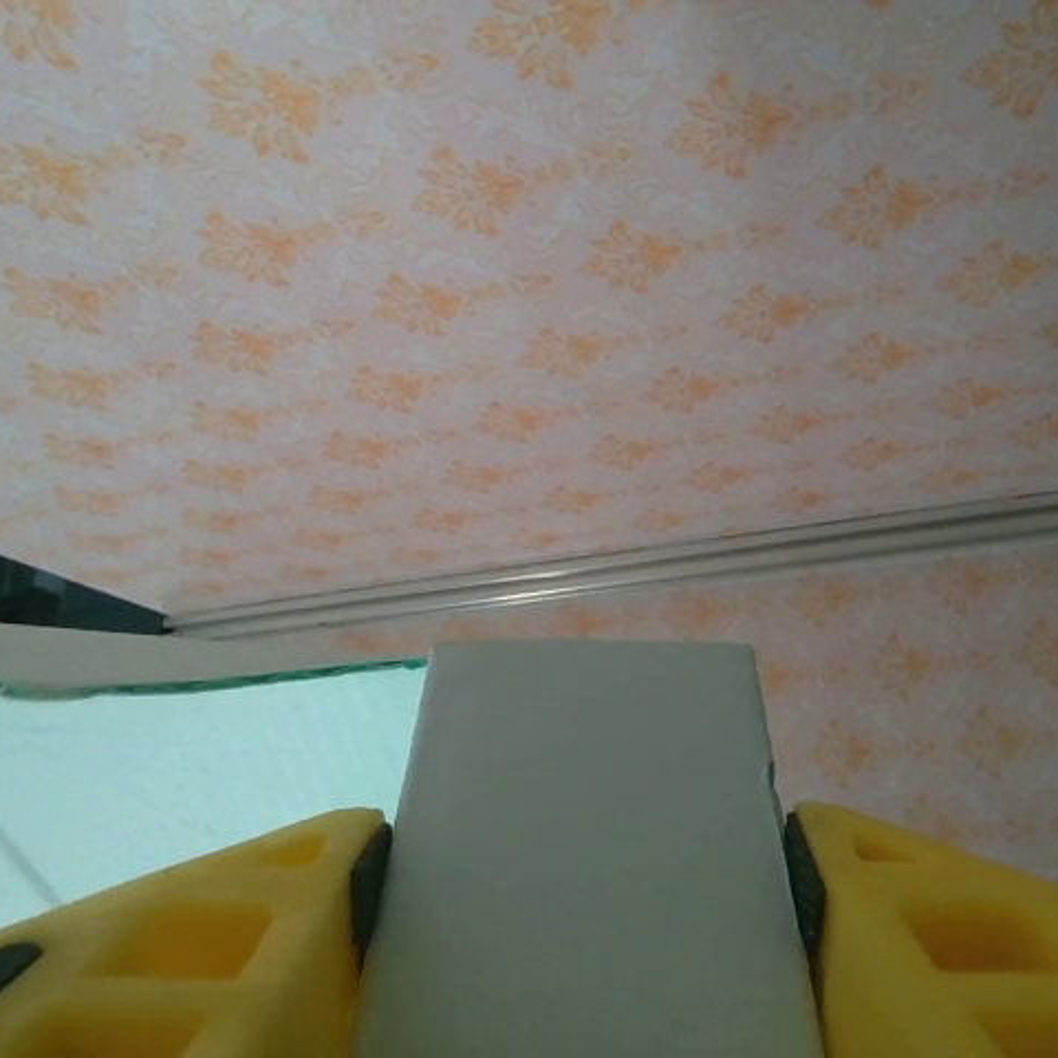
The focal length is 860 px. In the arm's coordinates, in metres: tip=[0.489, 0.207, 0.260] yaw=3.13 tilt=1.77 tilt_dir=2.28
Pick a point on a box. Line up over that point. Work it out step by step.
Box: pixel (589, 860)
Where the gripper would land: (700, 845)
Error right in the image ≈ -0.008 m
Error up in the image ≈ 0.001 m
Image right, in the arm's axes = (cos(yaw), sin(yaw)) = (cos(3.13), sin(3.13)) = (-1.000, 0.012)
Image up, in the arm's axes = (-sin(yaw), cos(yaw)) = (-0.012, -1.000)
Move = error right × image right + error up × image up = -0.008 × (-1.000, 0.012) + 0.001 × (-0.012, -1.000) = (0.008, -0.001) m
New position = tip + move = (0.489, 0.207) + (0.008, -0.001) = (0.497, 0.206) m
Length of the move = √(0.008² + (-0.001)²) = 0.008 m
Lined up already (within 0.02 m)? 0.008 < 0.02, so yes
